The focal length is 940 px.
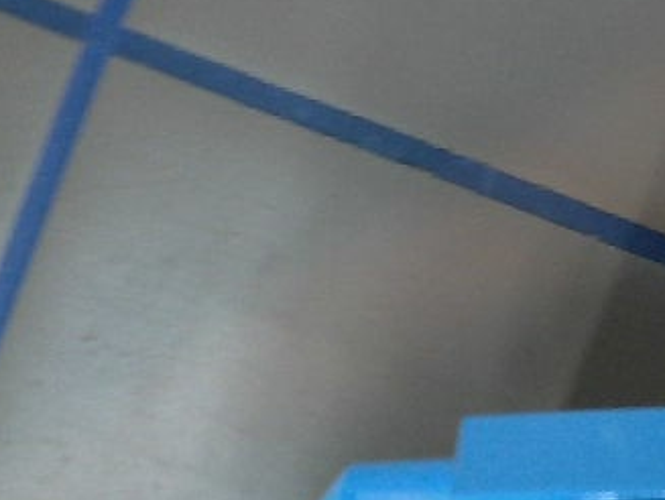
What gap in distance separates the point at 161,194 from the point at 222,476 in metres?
0.101

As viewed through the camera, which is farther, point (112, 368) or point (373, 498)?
point (112, 368)

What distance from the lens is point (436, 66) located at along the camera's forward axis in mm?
324

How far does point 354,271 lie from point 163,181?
72 mm

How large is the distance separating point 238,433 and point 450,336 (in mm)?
82

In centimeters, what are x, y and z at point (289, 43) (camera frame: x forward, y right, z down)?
(32.9, -1.4, -7.0)

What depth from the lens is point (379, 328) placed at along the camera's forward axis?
1.078 feet

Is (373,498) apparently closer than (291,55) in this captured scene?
Yes

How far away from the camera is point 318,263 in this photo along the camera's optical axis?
0.331m

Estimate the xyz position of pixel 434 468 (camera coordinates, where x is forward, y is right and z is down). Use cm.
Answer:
(13.0, 1.4, 3.1)

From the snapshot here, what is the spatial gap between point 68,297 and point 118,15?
98mm

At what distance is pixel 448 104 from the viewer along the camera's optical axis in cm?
32.3

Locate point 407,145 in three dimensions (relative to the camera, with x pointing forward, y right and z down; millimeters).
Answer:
(325, 26, -36)

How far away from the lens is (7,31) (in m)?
0.341

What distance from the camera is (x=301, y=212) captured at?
1.085 feet

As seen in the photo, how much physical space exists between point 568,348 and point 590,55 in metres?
0.101

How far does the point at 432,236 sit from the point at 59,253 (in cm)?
12.8

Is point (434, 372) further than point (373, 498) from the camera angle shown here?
Yes

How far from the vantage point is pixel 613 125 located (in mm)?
317

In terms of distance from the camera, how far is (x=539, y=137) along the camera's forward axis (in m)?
0.320

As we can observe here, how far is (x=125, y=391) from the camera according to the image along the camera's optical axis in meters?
0.340
